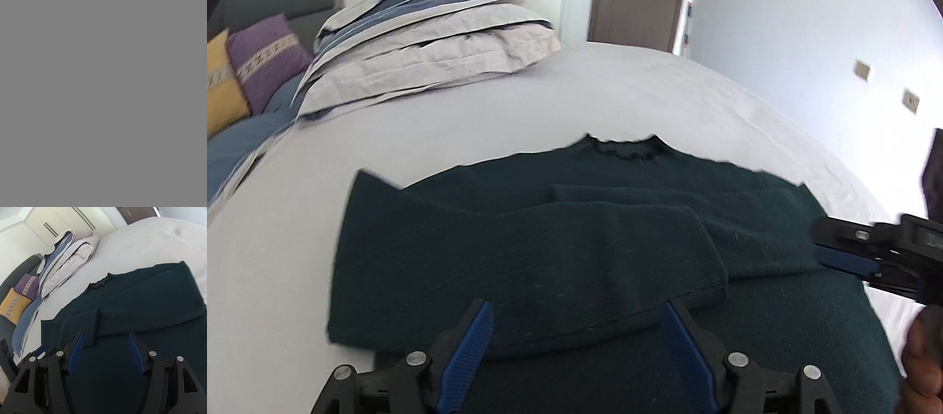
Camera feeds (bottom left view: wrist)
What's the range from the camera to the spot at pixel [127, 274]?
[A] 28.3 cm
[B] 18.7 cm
A

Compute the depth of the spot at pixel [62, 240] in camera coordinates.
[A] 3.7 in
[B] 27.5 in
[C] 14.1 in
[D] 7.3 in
B

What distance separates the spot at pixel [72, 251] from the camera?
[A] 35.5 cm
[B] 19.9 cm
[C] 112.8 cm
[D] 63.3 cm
D

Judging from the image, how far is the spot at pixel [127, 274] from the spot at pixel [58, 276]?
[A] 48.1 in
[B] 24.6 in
B

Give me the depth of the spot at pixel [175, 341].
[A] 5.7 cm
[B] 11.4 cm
B

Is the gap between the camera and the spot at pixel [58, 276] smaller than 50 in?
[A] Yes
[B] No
A

